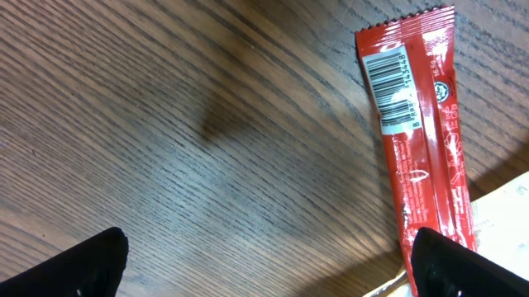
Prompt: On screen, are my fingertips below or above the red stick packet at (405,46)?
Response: Below.

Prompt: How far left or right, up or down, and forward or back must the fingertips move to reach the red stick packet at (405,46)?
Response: 2.1 inches right, 2.5 inches up and 1.5 inches forward.

